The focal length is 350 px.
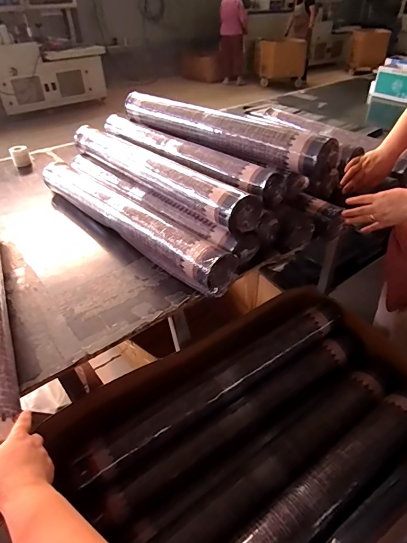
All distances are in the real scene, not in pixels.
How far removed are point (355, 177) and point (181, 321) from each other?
63.7 cm

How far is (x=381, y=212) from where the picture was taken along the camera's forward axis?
32.70 inches

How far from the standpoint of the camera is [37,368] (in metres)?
0.66

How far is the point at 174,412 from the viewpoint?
2.686 ft

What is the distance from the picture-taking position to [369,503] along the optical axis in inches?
25.80

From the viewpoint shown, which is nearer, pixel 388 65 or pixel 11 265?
pixel 11 265

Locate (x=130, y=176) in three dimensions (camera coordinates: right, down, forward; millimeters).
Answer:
(-217, -283, 1047)

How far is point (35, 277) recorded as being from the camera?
890mm

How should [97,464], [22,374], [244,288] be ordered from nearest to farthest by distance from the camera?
1. [22,374]
2. [97,464]
3. [244,288]

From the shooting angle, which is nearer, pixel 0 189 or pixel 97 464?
pixel 97 464

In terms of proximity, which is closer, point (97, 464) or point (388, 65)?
point (97, 464)

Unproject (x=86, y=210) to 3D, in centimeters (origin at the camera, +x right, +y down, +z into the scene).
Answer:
(-35.4, -18.5, 106.4)

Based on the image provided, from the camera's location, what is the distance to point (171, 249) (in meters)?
0.80

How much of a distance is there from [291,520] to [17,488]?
47.9 centimetres

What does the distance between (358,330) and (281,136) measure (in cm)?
59.3

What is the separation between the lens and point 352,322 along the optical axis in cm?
106.7

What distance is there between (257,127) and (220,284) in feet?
1.47

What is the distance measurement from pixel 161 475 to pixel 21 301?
498 millimetres

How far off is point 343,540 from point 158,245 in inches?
26.28

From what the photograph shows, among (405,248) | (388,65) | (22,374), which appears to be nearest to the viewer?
(22,374)

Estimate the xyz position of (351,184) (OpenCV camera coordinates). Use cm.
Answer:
(42.7, -25.2, 101.7)

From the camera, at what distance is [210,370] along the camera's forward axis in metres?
0.87

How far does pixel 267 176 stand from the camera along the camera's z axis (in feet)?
2.83
